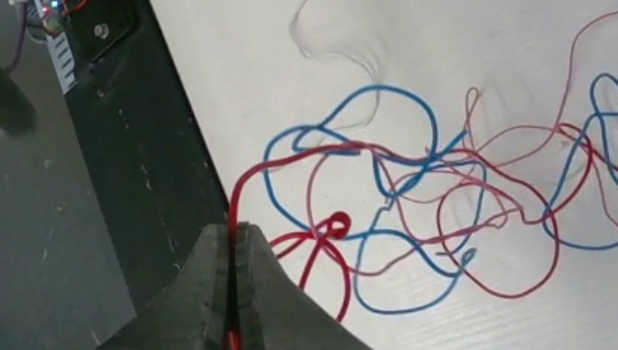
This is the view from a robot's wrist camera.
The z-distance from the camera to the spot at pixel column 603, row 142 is 37.7 cm.
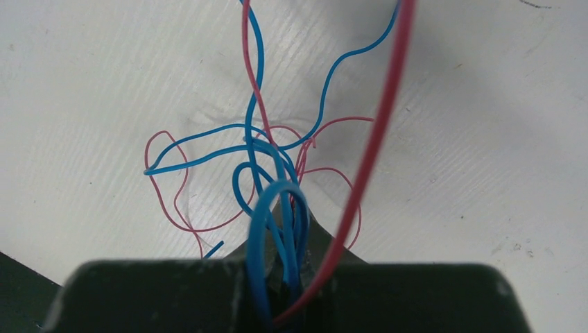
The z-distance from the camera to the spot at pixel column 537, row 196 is 16.2 cm.
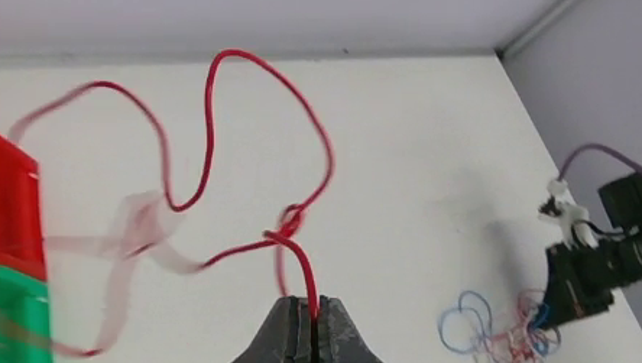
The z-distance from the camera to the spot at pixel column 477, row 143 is 99.1 cm.
